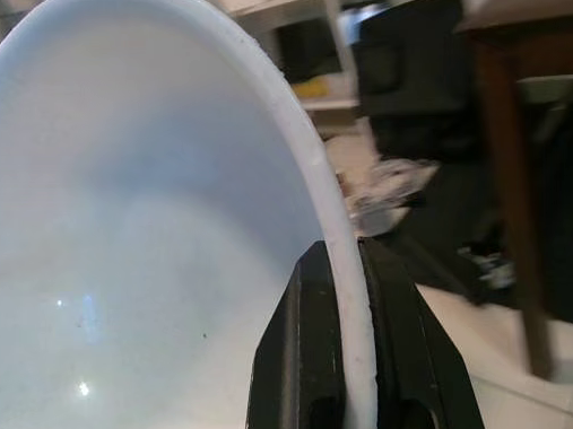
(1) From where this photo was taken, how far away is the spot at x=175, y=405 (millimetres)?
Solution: 138 mm
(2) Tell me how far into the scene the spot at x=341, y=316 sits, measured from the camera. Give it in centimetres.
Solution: 7.2 cm
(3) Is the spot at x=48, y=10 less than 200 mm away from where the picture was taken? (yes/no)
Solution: Yes
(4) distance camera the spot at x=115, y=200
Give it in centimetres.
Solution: 14.7 cm
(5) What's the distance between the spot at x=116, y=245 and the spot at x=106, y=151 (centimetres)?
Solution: 3.0 cm
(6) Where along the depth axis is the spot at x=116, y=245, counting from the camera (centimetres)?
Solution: 14.8 cm
